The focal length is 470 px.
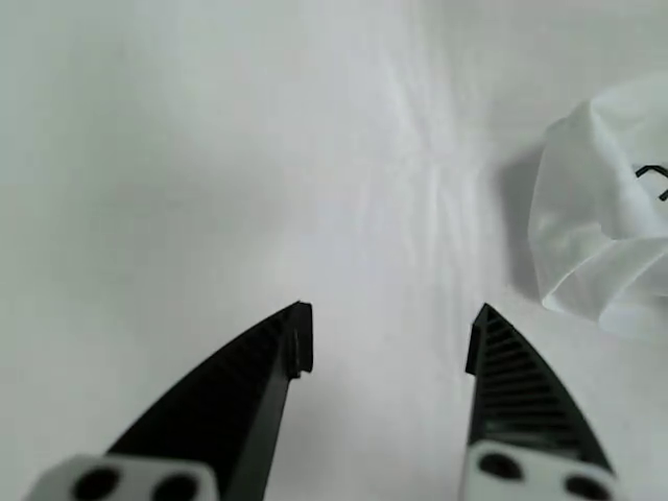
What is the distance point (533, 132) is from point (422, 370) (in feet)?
0.399

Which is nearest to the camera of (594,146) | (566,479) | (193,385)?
(566,479)

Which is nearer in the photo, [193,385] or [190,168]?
[193,385]

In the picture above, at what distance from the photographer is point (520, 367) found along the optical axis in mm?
97

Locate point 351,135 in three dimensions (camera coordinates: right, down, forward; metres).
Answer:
(0.013, -0.051, 0.221)

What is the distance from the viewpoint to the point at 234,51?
0.735 ft

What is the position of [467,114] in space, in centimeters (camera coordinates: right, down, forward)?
(6.4, -5.7, 21.0)

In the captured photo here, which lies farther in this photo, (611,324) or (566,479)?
(611,324)

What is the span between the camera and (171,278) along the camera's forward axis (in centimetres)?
25.2

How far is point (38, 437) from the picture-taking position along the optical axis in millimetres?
289

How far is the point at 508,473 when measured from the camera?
7.1 centimetres

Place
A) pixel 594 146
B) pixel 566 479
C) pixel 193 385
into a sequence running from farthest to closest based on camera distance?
pixel 594 146 → pixel 193 385 → pixel 566 479

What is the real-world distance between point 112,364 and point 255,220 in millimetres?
121

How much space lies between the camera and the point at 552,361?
8.73 inches

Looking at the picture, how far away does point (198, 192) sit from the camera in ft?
0.789

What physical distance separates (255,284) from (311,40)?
120 millimetres

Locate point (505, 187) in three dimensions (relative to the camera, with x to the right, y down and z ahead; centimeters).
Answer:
(8.2, -2.6, 21.3)

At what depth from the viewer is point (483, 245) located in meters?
0.219

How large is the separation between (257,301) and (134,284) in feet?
0.229

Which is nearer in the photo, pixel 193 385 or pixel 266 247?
pixel 193 385

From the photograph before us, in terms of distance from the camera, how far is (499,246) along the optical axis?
21.7 centimetres

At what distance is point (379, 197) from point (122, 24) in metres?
0.151

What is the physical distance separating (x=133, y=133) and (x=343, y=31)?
11.6 centimetres
